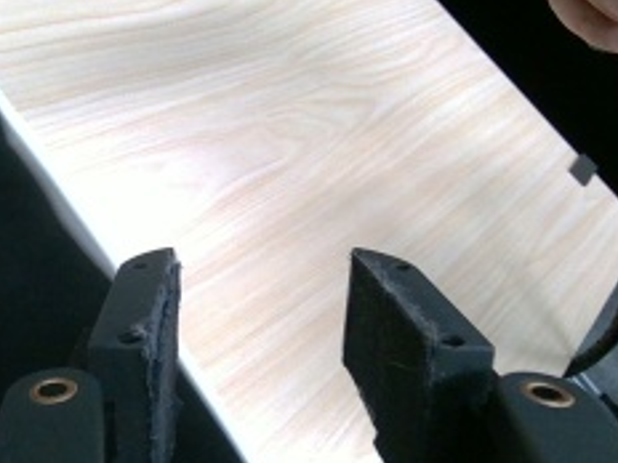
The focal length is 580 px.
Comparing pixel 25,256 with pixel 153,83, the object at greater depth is pixel 153,83.
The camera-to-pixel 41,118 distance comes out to 0.294 m.
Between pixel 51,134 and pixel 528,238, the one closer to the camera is pixel 51,134.
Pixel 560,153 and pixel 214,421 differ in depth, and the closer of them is pixel 214,421.
